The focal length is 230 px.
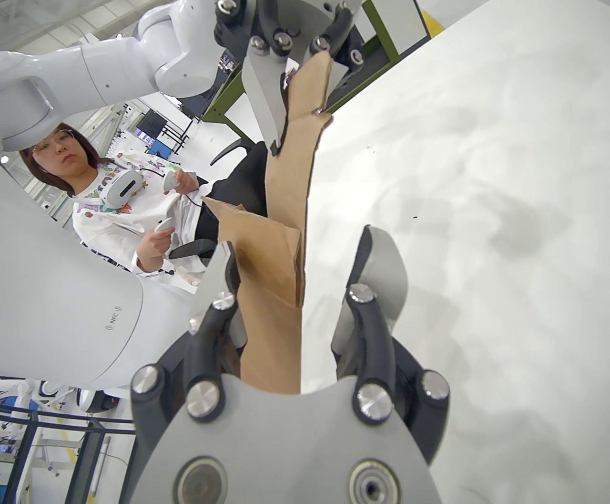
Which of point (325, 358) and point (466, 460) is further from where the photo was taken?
point (325, 358)

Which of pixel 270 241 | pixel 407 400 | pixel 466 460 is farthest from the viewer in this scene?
pixel 466 460

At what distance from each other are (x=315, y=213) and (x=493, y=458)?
383 mm

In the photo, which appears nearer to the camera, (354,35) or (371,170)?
(354,35)

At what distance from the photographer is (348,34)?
12.4cm

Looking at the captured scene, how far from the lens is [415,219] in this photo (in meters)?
0.289

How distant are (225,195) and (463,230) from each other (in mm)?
670

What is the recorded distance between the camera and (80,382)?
13.45 inches

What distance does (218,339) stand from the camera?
0.073m

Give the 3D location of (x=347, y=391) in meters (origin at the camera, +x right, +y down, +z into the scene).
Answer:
(0.013, 0.042, 0.061)

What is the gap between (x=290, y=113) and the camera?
111 millimetres

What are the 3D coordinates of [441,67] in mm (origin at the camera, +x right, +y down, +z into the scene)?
(242, -292, 365)

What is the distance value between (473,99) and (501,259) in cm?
23.7

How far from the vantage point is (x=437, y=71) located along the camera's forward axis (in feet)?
1.204

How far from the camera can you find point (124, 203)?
75.8cm

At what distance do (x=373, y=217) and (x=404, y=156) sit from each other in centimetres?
10.7

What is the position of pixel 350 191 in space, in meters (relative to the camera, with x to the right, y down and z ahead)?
(0.088, -0.085, 0.400)

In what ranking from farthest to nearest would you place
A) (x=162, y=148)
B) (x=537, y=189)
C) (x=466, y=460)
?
(x=162, y=148) → (x=537, y=189) → (x=466, y=460)

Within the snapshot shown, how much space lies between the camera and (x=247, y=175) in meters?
0.709

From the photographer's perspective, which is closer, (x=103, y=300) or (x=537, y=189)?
(x=537, y=189)

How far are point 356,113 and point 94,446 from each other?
7.311 feet

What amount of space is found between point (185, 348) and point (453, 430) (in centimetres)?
23.5

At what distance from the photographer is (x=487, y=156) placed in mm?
255
